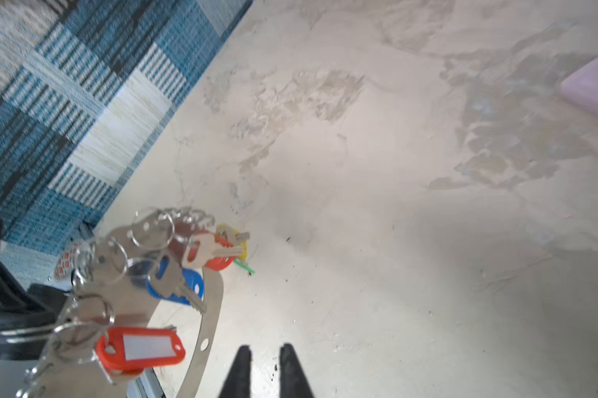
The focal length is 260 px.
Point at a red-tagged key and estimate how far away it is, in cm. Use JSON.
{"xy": [136, 349], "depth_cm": 12.9}
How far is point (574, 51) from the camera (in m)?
0.25
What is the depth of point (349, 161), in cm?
32.5
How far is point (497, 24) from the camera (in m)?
0.30
